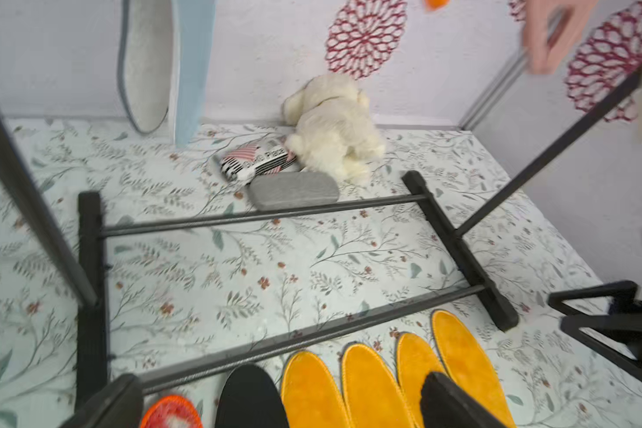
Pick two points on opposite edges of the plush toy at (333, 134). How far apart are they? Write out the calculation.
True size ≈ 16.6 cm
Opposite edges: (300, 161), (367, 108)
Size in the image = sqrt((367 - 300)^2 + (161 - 108)^2) = 85 px
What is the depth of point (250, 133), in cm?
59.3
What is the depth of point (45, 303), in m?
0.331
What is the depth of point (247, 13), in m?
0.499
